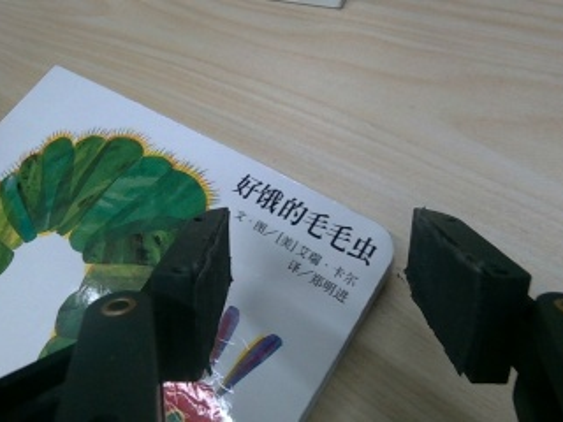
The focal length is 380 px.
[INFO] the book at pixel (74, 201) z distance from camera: 14.4 cm
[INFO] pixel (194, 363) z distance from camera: 7.1 cm
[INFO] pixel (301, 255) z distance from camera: 11.7 cm
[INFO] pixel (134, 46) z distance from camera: 20.3 cm
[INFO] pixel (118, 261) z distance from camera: 12.9 cm
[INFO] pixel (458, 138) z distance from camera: 13.6 cm
